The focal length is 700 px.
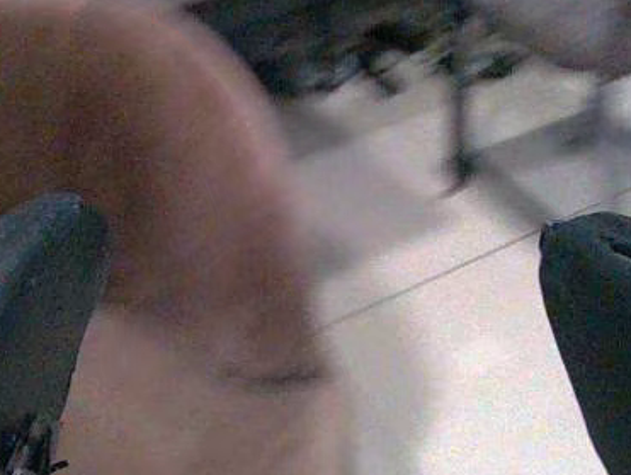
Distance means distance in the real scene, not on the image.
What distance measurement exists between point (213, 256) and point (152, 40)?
0.248 meters

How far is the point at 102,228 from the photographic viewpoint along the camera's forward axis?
0.100m

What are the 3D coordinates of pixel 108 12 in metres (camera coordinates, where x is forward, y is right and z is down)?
(0.741, -0.231, -0.249)

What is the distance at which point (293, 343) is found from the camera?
2.109 feet

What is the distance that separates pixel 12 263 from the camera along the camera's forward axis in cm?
7.2

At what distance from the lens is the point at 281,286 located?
2.006 ft

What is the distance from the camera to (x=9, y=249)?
75mm

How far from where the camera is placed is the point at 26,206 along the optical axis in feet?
0.293

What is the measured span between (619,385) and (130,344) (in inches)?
28.27

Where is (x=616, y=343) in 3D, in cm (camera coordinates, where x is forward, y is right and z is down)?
(8.5, 3.5, 1.2)

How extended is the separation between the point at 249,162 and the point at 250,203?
3.7 centimetres

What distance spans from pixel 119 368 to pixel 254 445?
18.0 centimetres

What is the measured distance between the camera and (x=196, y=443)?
0.637 metres

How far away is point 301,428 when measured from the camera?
2.166ft

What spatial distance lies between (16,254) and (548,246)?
7.2 cm

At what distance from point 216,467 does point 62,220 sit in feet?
1.876

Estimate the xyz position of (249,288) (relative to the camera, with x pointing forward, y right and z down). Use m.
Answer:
(0.616, -0.060, 0.045)

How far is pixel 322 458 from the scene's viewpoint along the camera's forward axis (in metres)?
0.636
